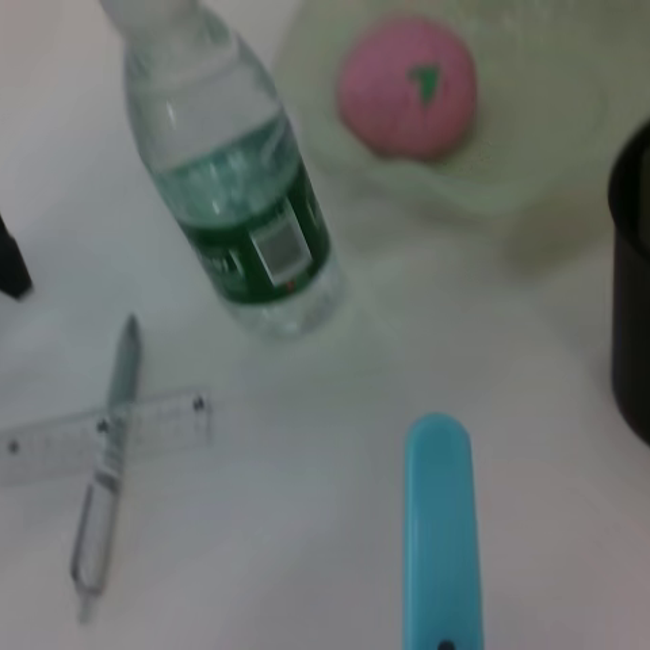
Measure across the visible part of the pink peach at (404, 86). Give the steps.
Real span ≈ 6.5 cm
Endpoints: (339, 79), (476, 94)
Apparent span = √((476 − 339)² + (94 − 79)²) = 138 px
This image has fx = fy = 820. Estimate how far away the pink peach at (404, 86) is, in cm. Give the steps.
Depth = focal length × real span ÷ apparent span = 820 × 6.5 ÷ 138 = 38.6 cm
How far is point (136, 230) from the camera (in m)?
0.465
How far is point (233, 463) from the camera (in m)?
0.359
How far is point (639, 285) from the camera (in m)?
0.244
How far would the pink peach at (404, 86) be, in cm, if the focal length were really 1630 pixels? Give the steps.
Depth = focal length × real span ÷ apparent span = 1630 × 6.5 ÷ 138 = 76.8 cm
